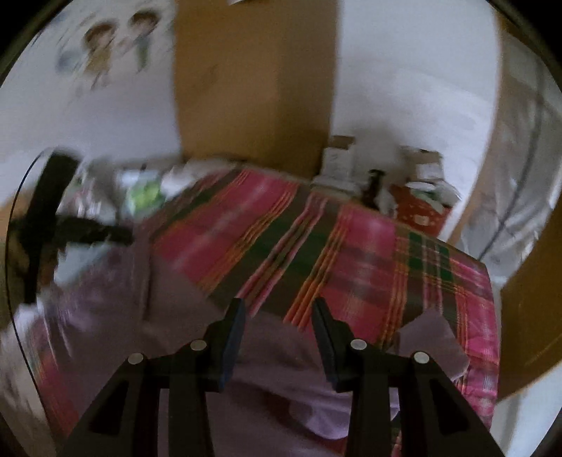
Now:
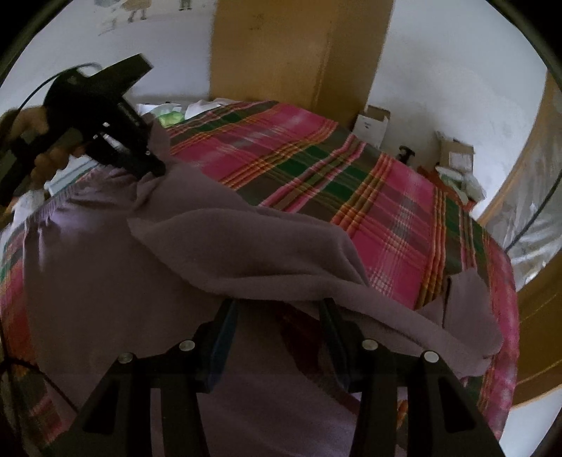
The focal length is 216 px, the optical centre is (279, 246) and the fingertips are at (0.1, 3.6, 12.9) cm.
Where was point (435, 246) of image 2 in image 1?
[395, 294]
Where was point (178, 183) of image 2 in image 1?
[167, 296]
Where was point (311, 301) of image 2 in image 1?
[280, 387]
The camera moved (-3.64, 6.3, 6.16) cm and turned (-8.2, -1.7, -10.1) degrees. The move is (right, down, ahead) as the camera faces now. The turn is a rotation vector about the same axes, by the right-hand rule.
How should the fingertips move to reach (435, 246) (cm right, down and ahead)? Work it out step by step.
Same point in image 1: (395, 294)
Lens distortion: too large to triangulate
Depth by eye ≈ 23.8 cm
Right of the camera ≈ 21.3 cm
Down from the camera ≈ -0.1 cm
Offset = (right, down, depth) - fingertips = (21.3, -0.1, 23.8) - (0.1, 3.6, 12.9) = (21.2, -3.7, 10.9) cm
Would closing now pinch that exact spot? no
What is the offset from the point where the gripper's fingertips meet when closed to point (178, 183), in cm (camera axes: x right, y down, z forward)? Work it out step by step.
Same point in image 1: (167, 296)
Lens distortion: too large to triangulate
Depth by eye ≈ 19.9 cm
Right of the camera ≈ -10.4 cm
Down from the camera ≈ -6.5 cm
Offset = (right, down, depth) - fingertips = (-10.4, -6.5, 19.9) - (0.1, 3.6, 12.9) = (-10.5, -10.1, 7.0) cm
Would closing now pinch that exact spot? no
